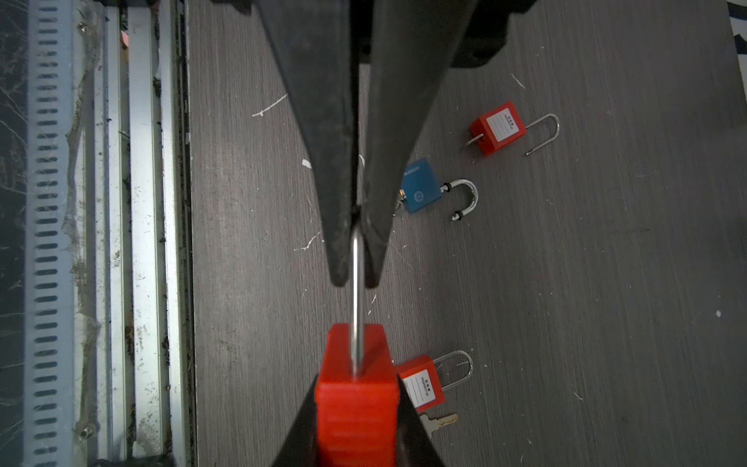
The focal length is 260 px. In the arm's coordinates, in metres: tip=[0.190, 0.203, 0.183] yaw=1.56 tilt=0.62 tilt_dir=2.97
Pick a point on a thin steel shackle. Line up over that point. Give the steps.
Thin steel shackle: at (355, 308)
Going straight down, the gripper lands at: (353, 385)
Offset right in the picture: about -0.002 m
Offset up in the picture: about 0.028 m
Picture right, in the arm's axes = (cos(yaw), sin(yaw)) = (cos(1.56), sin(1.56)) = (0.011, 1.000)
Picture up, in the arm's axes = (-sin(yaw), cos(yaw)) = (-1.000, 0.011)
Move = offset right * picture right + offset up * picture up = -0.002 * (0.011, 1.000) + 0.028 * (-1.000, 0.011) = (-0.028, -0.002) m
New position = tip + move = (0.190, 0.203) + (-0.028, -0.002) = (0.162, 0.201) m
Length of the move = sqrt((-0.028)^2 + (-0.002)^2) = 0.028 m
Lined up to begin with (within 0.02 m)? 0.028 >= 0.02, so no
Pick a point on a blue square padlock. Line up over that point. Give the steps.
Blue square padlock: at (421, 187)
Going straight down, the gripper lands at: (353, 385)
Offset right in the picture: about 0.088 m
Offset up in the picture: about 0.120 m
Picture right, in the arm's axes = (cos(yaw), sin(yaw)) = (cos(1.56), sin(1.56)) = (0.011, 1.000)
Picture up, in the arm's axes = (-sin(yaw), cos(yaw)) = (-1.000, 0.011)
Move = offset right * picture right + offset up * picture up = 0.088 * (0.011, 1.000) + 0.120 * (-1.000, 0.011) = (-0.119, 0.089) m
New position = tip + move = (0.190, 0.203) + (-0.119, 0.089) = (0.071, 0.292) m
Length of the move = sqrt((-0.119)^2 + 0.089^2) = 0.149 m
Lined up to begin with (within 0.02 m)? 0.149 >= 0.02, so no
